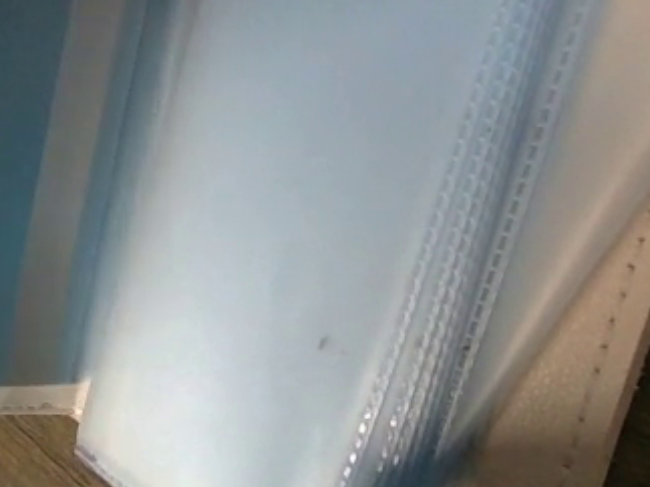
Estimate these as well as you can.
Question: If I'm looking through this camera, how far away is the spot at (x=467, y=331) in millimetres?
Answer: The spot at (x=467, y=331) is at a depth of 88 mm.

Question: If I'm looking through this camera, how far away is the spot at (x=59, y=200) in millimetres?
Answer: The spot at (x=59, y=200) is at a depth of 126 mm.

Question: If I'm looking through this camera, how far away is the spot at (x=242, y=282) in millimetres?
Answer: The spot at (x=242, y=282) is at a depth of 110 mm.

Question: If I'm looking through this camera, how far away is the spot at (x=347, y=268) in millimetres?
Answer: The spot at (x=347, y=268) is at a depth of 98 mm.

Question: If I'm looking through this camera, how far away is the spot at (x=248, y=53) in millimetres?
Answer: The spot at (x=248, y=53) is at a depth of 112 mm.

Question: If I'm looking through this camera, how far away is the spot at (x=174, y=473) in millimetres?
Answer: The spot at (x=174, y=473) is at a depth of 117 mm.

